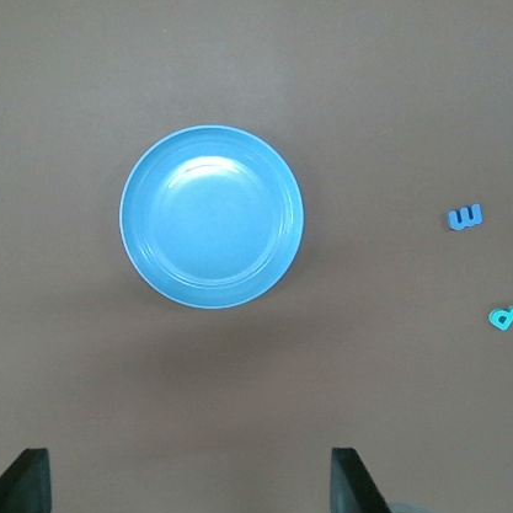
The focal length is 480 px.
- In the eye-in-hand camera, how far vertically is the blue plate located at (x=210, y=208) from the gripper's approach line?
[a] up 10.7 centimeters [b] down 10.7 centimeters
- [a]
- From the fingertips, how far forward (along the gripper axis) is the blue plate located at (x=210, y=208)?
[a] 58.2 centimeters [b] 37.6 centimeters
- [b]
